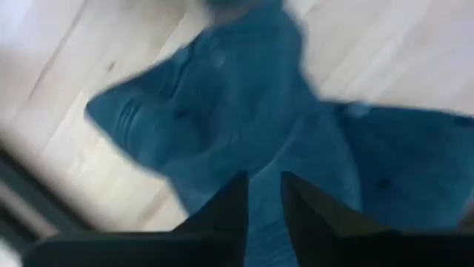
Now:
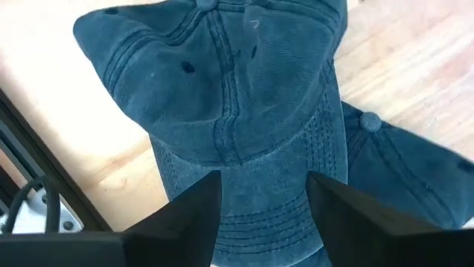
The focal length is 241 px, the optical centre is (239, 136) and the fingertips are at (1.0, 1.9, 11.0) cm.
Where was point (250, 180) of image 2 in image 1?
[261, 192]
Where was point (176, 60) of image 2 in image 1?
[169, 112]
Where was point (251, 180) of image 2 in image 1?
[262, 192]
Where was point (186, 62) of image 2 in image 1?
[178, 111]
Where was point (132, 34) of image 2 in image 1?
[128, 103]
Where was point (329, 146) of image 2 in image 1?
[325, 143]
